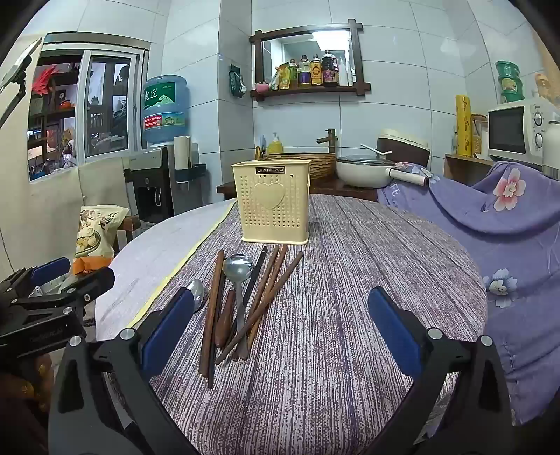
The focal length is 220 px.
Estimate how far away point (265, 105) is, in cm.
130.0
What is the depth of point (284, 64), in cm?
107.9
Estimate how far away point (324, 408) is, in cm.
12.2
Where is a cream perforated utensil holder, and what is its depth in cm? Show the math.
Position in the image: (273, 190)
Endpoints: (237, 200), (307, 202)
Size in the image = √((307 - 237)² + (202 - 200)²) = 70 px
Actual size ≈ 13.2 cm
Distance from the camera = focal length · actual size / size in the image = 220 · 13.2 / 70 = 41.5 cm
